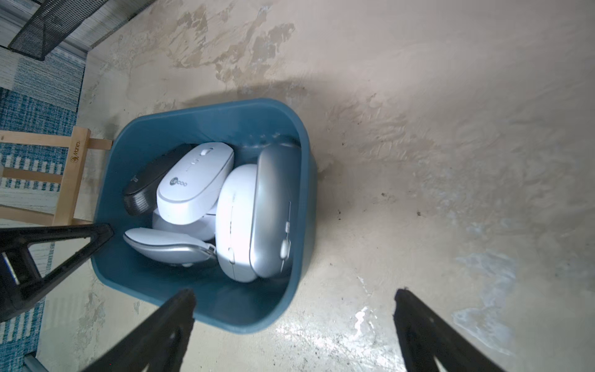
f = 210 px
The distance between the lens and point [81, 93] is 60 centimeters.
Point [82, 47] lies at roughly 57 centimeters from the camera.
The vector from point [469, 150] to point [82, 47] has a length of 88 centimeters.
